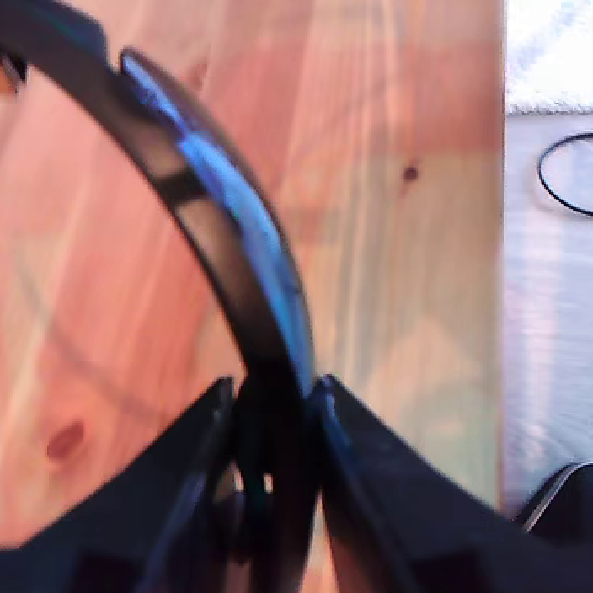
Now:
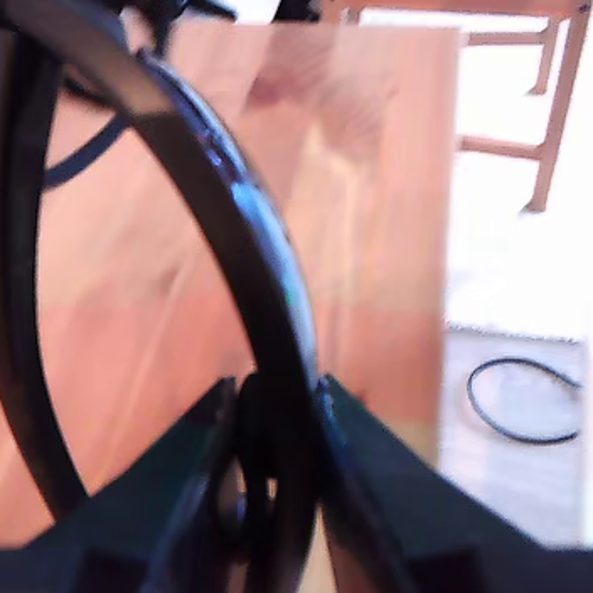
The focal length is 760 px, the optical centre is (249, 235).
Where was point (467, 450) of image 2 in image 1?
[539, 232]
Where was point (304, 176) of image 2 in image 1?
out of view
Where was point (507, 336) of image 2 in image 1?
[579, 112]
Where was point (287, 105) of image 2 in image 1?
out of view
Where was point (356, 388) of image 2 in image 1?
[410, 157]
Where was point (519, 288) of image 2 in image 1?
[590, 59]
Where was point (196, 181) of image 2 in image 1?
moved
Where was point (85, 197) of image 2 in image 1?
[98, 0]
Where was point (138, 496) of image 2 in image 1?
on the gripper
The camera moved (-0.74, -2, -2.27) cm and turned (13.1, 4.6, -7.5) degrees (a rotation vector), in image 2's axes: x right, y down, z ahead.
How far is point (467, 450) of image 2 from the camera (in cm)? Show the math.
Same point in image 1: (539, 232)
Lens distortion: small
With the camera's turn undone = (539, 232) rotated by (-13.1, -4.6, 7.5) degrees = (465, 441)
Parallax in y = 441 - 450 = -9 px, too small to triangulate
Estimated depth ≈ 129.6 cm
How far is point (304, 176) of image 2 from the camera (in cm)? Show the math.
Same point in image 1: out of view, so can't triangulate
Estimated depth ≈ 43.3 cm
